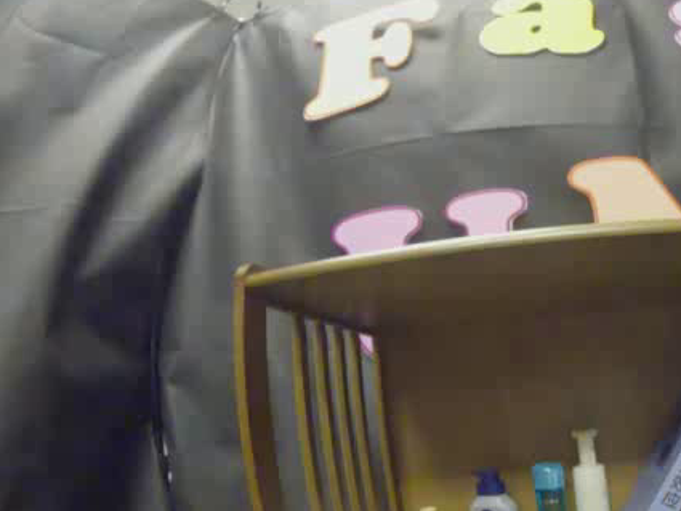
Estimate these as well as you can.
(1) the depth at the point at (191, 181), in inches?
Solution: It's about 38.6 inches away.
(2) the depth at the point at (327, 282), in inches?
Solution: It's about 19.6 inches away.
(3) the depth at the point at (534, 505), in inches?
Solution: It's about 24.5 inches away.
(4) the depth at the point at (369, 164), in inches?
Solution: It's about 37.4 inches away.
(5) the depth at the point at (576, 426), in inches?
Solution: It's about 25.1 inches away.
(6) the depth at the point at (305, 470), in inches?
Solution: It's about 20.7 inches away.
